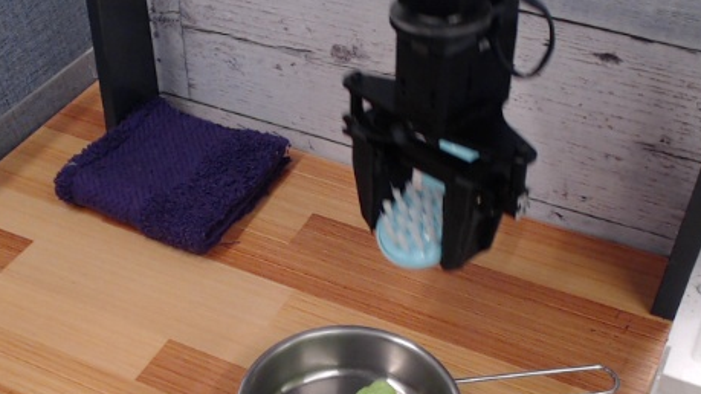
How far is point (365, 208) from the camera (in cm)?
44.0
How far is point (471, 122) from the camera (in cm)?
38.8
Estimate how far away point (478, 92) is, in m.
0.388
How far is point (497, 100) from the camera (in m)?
0.400
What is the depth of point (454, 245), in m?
0.404
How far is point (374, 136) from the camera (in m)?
0.416
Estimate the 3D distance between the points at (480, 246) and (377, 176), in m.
0.057
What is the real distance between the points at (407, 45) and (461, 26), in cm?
2.7
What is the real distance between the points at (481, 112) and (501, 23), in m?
0.037
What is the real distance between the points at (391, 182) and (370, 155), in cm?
2.5
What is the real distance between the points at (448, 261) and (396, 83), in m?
0.082
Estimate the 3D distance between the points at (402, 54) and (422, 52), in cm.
1.1
